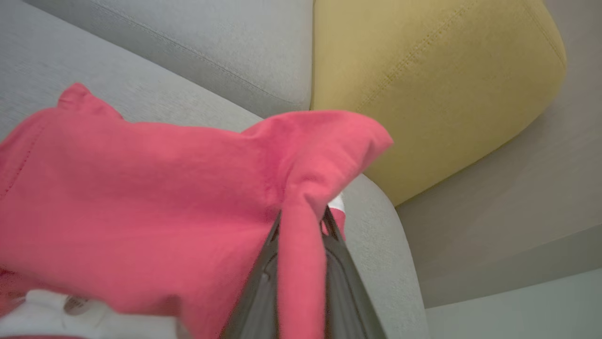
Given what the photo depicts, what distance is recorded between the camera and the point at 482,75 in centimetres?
32.3

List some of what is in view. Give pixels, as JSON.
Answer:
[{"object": "garment", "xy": [141, 197]}]

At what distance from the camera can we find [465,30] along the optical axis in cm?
29.9

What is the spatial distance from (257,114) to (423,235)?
44.7 cm

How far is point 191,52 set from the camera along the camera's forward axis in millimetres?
372

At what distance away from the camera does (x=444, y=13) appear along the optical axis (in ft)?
1.01

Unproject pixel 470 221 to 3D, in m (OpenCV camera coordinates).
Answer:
(0.338, 0.067, 0.459)

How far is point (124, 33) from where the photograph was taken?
0.34m

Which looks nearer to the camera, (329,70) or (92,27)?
(92,27)

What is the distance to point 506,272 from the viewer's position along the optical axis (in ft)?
1.36

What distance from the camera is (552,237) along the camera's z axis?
34.7 cm

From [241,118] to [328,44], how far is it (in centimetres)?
45.8

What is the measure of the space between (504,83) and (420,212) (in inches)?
12.22

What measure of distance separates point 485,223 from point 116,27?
70.7cm

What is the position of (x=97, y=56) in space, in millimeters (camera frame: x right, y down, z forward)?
(-215, -139, 234)

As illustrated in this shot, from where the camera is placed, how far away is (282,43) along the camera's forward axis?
21.25 inches

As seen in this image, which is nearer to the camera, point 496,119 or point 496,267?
point 496,119
